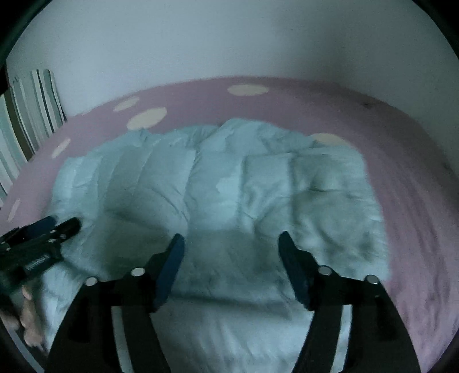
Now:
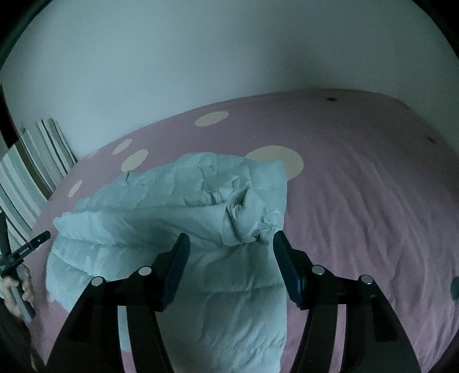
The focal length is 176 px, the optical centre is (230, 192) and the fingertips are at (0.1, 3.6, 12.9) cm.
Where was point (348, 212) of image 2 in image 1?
[408, 216]
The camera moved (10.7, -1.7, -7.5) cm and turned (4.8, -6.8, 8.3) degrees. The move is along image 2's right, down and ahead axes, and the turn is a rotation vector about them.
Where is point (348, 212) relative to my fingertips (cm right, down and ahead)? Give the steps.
Same point in image 1: (408, 216)
Lens distortion: too large to triangulate
Depth by eye ≈ 18.1 cm
Right of the camera ≈ 14.5 cm
Down from the camera ≈ 2.4 cm
From the fingertips = (right, down, depth) - fingertips = (14.5, 2.4, 18.1) - (0.1, 3.6, 12.9) = (14.4, -1.2, 5.2) cm
Between the fingers? no
